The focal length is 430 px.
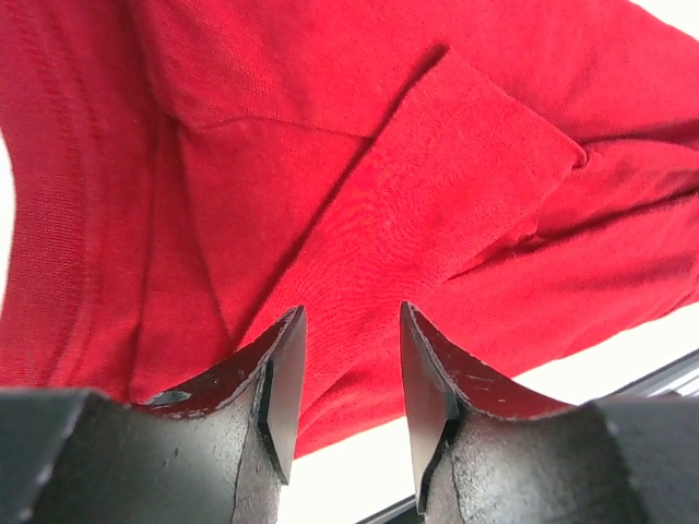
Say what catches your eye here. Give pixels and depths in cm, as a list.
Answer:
- red t-shirt [437, 164]: 19.3 cm

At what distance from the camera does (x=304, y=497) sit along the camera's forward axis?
24.1 centimetres

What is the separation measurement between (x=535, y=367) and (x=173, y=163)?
0.265 metres

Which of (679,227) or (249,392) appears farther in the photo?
(679,227)

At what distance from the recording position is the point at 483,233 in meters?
0.210

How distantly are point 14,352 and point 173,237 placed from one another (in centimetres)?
6.2

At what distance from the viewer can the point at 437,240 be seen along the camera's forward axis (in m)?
0.203

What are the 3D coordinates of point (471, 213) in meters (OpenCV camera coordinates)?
(0.055, -0.024, 0.205)

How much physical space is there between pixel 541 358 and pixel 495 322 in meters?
0.066

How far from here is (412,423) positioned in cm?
11.4

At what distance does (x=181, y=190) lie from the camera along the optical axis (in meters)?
0.150

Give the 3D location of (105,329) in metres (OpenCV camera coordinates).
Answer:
(-0.089, 0.023, 0.151)

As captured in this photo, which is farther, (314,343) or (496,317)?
(496,317)

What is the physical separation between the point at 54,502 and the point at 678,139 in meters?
0.389

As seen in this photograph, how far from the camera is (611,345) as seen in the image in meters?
0.384

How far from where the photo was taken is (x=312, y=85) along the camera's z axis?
0.155 metres

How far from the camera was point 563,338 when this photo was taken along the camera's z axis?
11.61 inches

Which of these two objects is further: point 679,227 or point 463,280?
point 679,227
